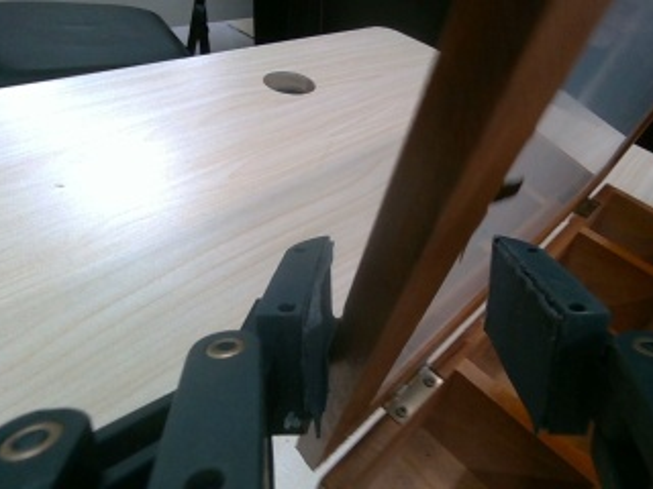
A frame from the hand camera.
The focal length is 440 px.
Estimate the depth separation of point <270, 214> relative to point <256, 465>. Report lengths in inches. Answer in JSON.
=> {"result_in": 9.4}
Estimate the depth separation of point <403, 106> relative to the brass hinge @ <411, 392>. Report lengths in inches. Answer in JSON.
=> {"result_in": 10.7}
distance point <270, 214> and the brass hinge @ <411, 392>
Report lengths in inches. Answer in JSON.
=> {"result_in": 6.4}
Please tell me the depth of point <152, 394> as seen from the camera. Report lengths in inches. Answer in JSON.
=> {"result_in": 7.6}
